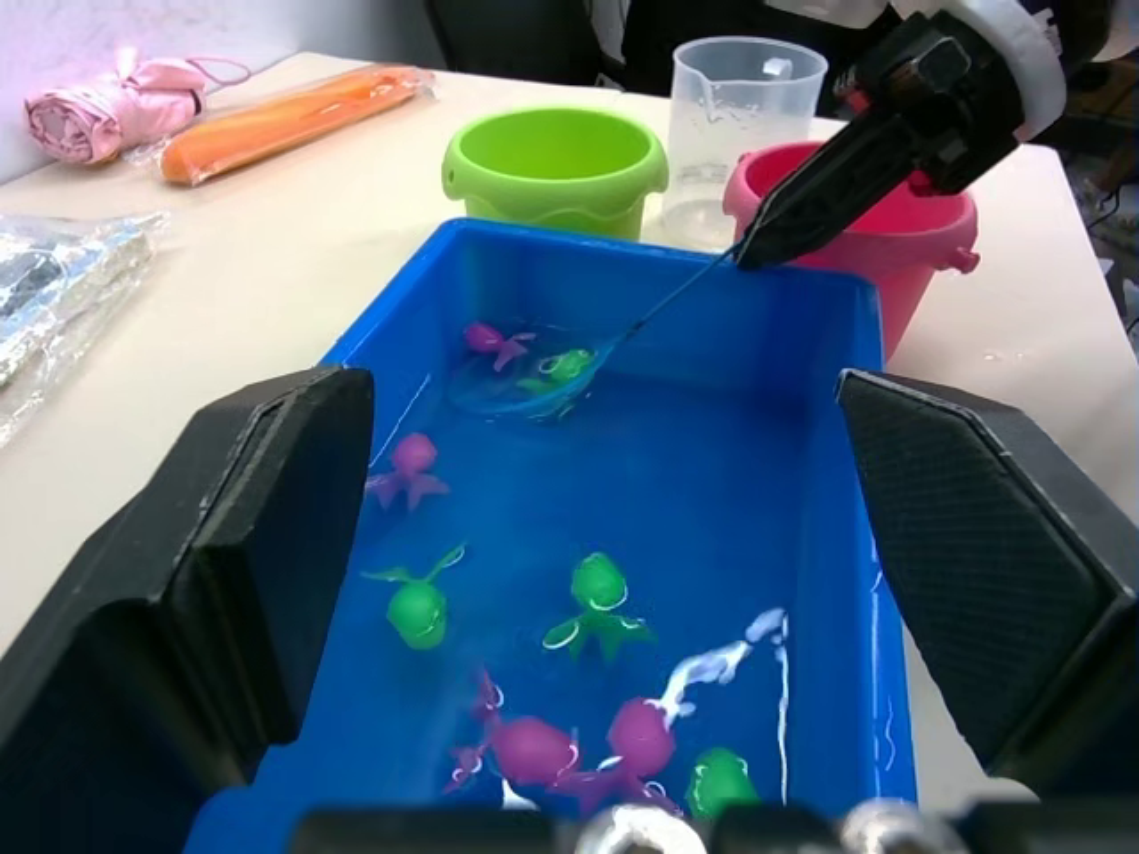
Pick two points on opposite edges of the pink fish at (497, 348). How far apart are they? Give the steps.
Physical span ≈ 2.9 cm
Edge pixels: (466, 342), (522, 353)
Span in pixels = √((522 - 466)² + (353 - 342)²) = 57 px
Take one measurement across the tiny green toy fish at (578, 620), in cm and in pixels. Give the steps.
Physical span ≈ 3.3 cm
Edge pixels: (543, 639), (627, 595)
Span in pixels = √((627 - 543)² + (639 - 595)²) = 95 px
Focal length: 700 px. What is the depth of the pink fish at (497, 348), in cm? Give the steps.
Depth = focal length · physical span / span in pixels = 700 · 2.9 / 57 = 35.6 cm
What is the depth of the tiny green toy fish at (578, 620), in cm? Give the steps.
Depth = focal length · physical span / span in pixels = 700 · 3.3 / 95 = 24.3 cm
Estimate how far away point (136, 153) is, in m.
0.61
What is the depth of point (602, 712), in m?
0.22
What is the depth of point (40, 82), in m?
0.57
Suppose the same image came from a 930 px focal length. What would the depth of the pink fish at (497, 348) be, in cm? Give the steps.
Depth = focal length · physical span / span in pixels = 930 · 2.9 / 57 = 47.3 cm
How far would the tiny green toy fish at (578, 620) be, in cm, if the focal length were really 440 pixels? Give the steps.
Depth = focal length · physical span / span in pixels = 440 · 3.3 / 95 = 15.3 cm
